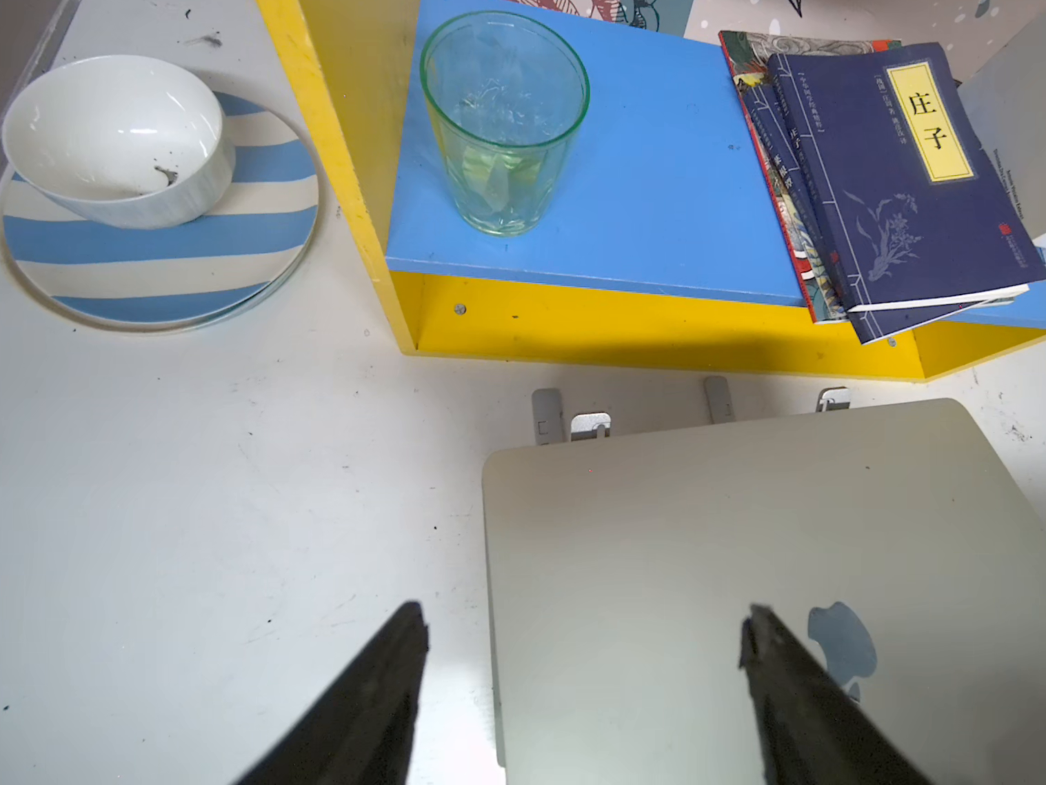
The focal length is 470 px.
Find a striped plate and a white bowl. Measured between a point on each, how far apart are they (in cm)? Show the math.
Striped plate: at (136, 280), depth ~ 34.1 cm
White bowl: at (112, 136), depth ~ 34.1 cm
Difference across the image ~ 10.1 cm
Depth difference = 34.1 - 34.1 = 0.0 cm
Straight-line distance = sqrt(difference across the image**2 + depth difference**2) = sqrt(10.1**2 + 0.0**2) = 10.1 cm
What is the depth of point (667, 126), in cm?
32.3
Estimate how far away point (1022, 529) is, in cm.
26.1
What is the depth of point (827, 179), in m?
0.303
